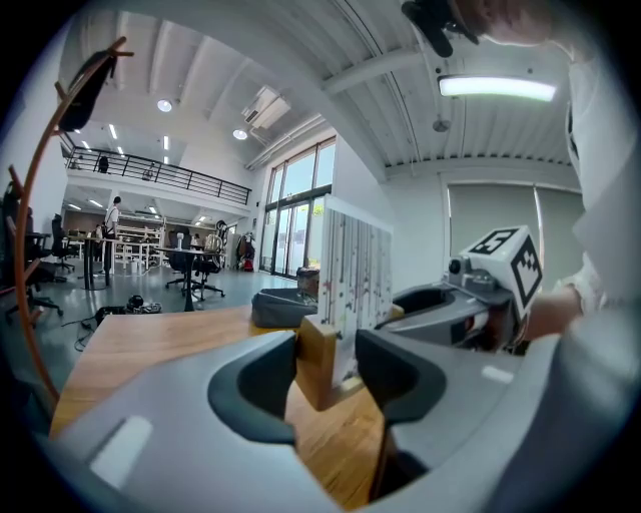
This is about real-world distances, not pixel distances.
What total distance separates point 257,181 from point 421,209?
232.76 inches

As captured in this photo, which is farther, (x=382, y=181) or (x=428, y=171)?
(x=382, y=181)

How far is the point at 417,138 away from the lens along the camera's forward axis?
1.68m

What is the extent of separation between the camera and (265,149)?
15.242ft

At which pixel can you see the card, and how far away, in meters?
(356, 271), 0.102 meters

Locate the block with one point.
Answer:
(317, 363)

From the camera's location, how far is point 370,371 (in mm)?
77

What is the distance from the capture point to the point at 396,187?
251.2cm

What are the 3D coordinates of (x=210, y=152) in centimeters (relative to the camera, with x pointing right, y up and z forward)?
(-427.2, 396.5, 431.0)

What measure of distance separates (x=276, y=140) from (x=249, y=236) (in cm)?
353.4

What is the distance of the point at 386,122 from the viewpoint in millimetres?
1539

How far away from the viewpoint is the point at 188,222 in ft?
15.95

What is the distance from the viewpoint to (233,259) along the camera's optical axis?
5.37 m

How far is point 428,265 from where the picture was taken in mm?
2145

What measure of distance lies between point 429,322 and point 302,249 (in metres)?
4.16

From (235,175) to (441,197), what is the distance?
273.21 inches

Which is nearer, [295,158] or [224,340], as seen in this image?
[224,340]

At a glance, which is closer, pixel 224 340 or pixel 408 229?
pixel 224 340

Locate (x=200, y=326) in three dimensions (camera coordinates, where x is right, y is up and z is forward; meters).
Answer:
(-0.474, -0.270, 0.463)
